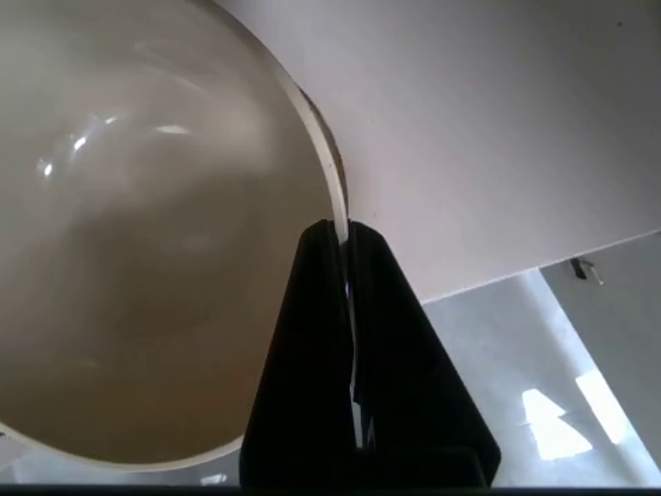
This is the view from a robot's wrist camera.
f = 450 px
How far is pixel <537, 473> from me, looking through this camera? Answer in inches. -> 22.5
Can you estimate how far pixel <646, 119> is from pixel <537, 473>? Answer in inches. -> 20.8
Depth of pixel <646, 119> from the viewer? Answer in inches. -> 7.1
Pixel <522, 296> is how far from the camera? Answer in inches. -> 22.3
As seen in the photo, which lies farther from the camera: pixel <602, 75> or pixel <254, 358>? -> pixel <602, 75>
